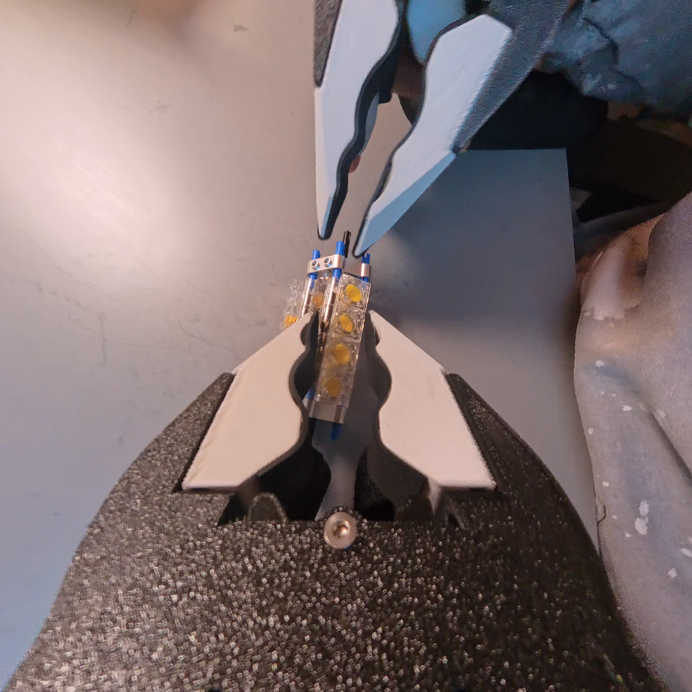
How far into the scene is point (565, 216), counting from the camera?
=> Close to 9.2 inches.
How far into the scene is point (515, 474), counting from the camera?
=> Close to 2.6 inches.
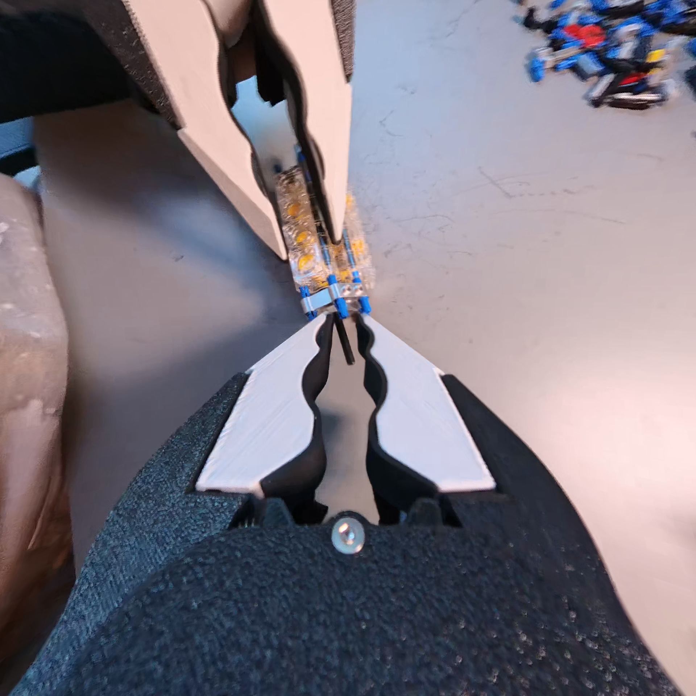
How far into the scene is point (308, 144), counting from the camera?
=> Close to 5.0 inches.
How far into the scene is point (152, 621), counting from the camera?
=> Close to 1.7 inches.
